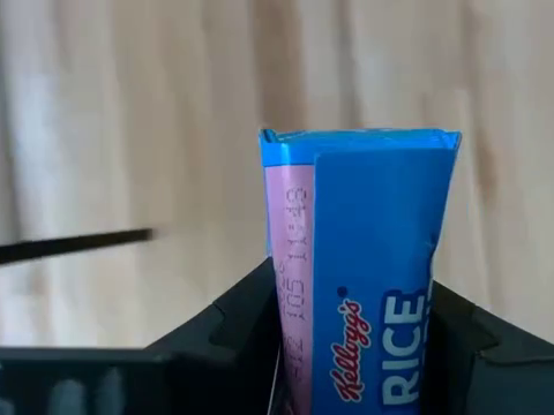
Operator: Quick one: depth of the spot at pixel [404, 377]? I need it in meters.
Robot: 0.067 m.
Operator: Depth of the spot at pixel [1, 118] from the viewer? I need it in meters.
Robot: 0.374 m.
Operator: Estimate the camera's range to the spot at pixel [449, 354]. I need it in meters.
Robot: 0.063 m.
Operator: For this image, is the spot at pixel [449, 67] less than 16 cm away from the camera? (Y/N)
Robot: N.
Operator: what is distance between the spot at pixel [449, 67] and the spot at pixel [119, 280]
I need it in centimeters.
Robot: 34.6 cm.
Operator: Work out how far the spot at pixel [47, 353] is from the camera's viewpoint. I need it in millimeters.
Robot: 37 mm.
